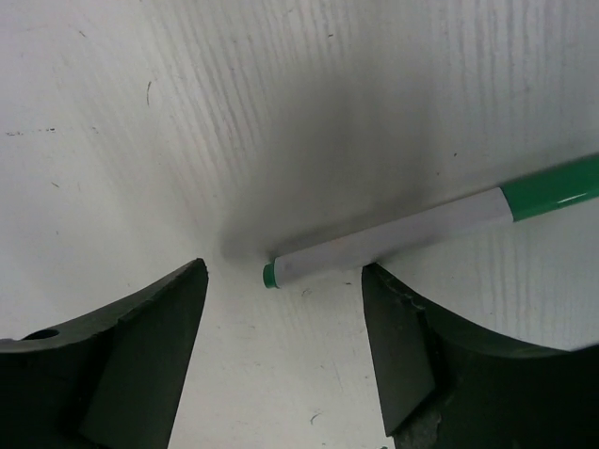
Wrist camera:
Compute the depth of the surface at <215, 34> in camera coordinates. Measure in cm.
11.4 centimeters or so.
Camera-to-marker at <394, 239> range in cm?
Somewhere near 13.9 centimeters.
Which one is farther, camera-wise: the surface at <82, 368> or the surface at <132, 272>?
The surface at <132, 272>, it's more distant.
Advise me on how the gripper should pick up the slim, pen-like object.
Close the fingers gently across its narrow width so that it doesn't roll or slip.
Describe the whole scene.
A slim, pen-like object with a pale grey or white section and green parts lies diagonally on a light surface, running out of view on the right. Two dark gripper fingers reach in from the bottom of the view. The surface has a few small dark marks or specks and is otherwise bare.
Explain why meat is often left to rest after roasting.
Resting lets the juices settle back through the meat, so less runs out when it's carved.
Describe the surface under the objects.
A pale, wood-grained surface with dark specks
